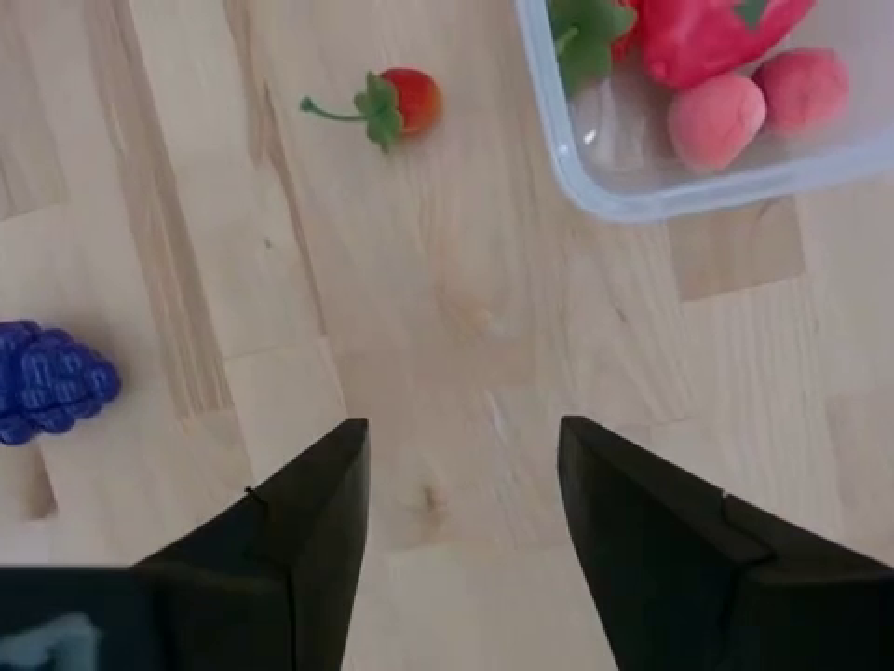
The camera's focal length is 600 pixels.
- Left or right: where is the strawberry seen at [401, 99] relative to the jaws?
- left
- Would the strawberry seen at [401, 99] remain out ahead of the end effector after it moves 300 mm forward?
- no
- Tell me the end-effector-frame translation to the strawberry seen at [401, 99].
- 12 mm to the left / 61 mm up / 136 mm forward
